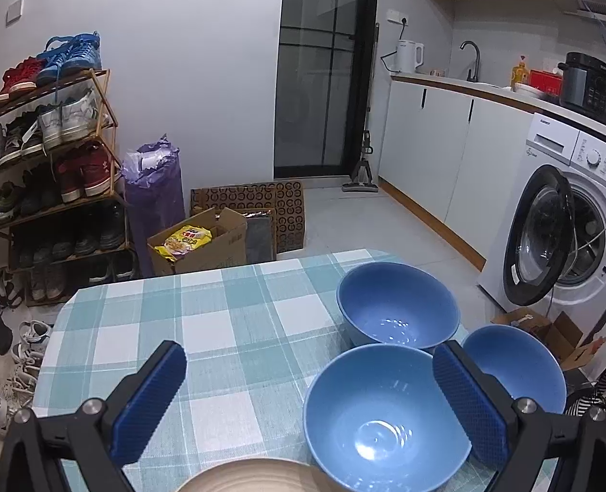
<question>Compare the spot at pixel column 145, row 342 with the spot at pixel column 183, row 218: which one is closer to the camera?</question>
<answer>spot at pixel column 145, row 342</answer>
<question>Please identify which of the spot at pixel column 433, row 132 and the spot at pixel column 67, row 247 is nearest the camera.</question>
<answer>spot at pixel column 67, row 247</answer>
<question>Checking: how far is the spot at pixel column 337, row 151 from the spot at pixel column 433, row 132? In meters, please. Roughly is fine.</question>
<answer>0.72</answer>
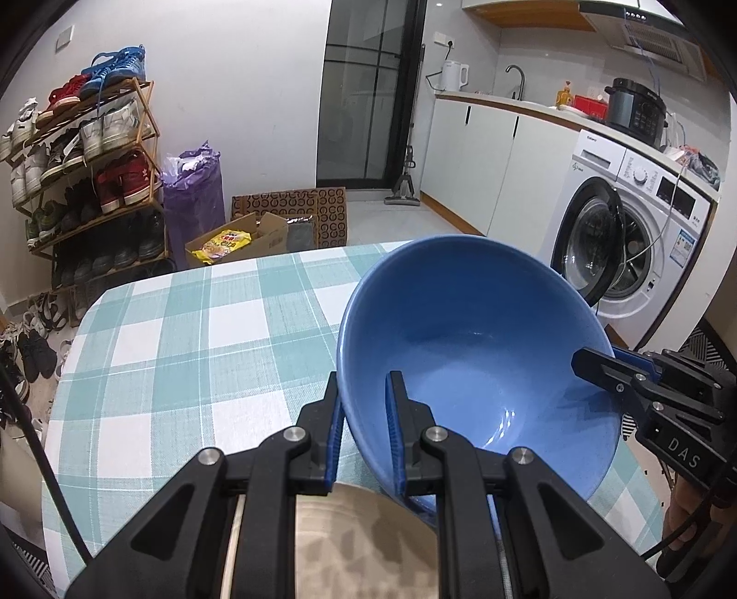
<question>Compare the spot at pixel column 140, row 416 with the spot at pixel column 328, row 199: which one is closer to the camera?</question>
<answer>spot at pixel column 140, row 416</answer>
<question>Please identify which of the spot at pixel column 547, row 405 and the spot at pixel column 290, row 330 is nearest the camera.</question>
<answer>spot at pixel column 547, row 405</answer>
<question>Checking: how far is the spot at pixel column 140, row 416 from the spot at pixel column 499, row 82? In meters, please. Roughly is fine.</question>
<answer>2.54</answer>
